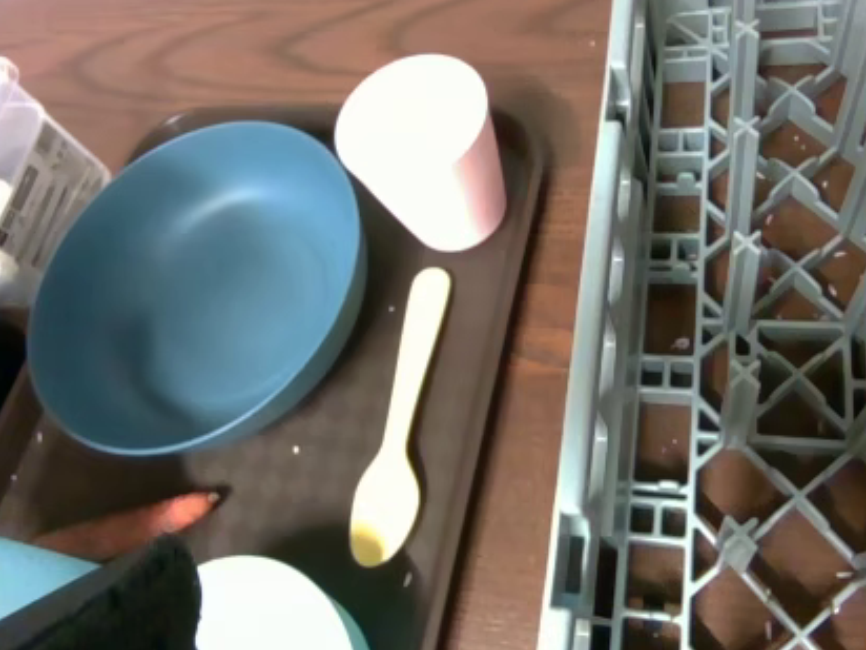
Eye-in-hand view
Question: Seen from the camera, which direction should I sweep my arm to get from the carrot over to the pink cup: left or right?
Answer: right

Question: Which side of the carrot, right or left in the camera view, faces away from the pink cup?
Answer: left

Question: Would panning the wrist camera slightly left bring the black tray @ (291, 470) nearer the image centre?
Answer: yes

